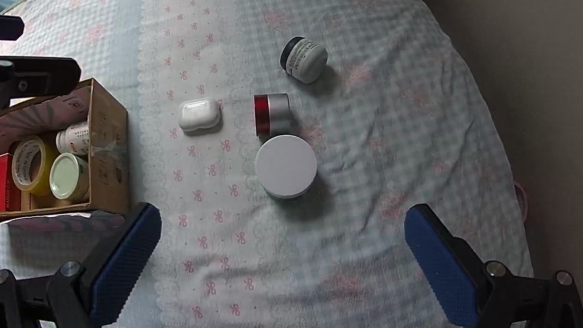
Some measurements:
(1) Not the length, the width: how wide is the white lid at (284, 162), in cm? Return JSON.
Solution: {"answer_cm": 6.8}
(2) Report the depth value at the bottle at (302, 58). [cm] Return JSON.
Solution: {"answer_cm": 36.6}
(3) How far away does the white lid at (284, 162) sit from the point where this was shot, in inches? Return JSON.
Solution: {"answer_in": 12.5}
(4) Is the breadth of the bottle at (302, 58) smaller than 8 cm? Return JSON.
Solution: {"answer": true}
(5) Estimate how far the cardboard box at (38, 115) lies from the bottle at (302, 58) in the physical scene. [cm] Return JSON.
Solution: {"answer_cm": 42.1}
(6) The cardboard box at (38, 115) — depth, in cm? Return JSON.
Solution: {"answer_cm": 33.9}
